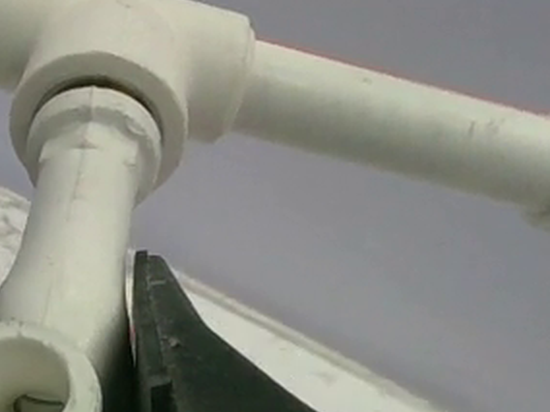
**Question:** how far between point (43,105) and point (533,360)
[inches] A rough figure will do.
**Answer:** 26 in

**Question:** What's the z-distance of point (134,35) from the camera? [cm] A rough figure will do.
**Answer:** 17 cm

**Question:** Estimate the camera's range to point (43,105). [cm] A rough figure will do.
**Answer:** 16 cm

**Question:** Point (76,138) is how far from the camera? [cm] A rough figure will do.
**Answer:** 15 cm

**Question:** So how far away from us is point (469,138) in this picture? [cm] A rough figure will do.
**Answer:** 21 cm

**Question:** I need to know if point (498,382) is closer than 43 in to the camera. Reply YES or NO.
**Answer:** YES

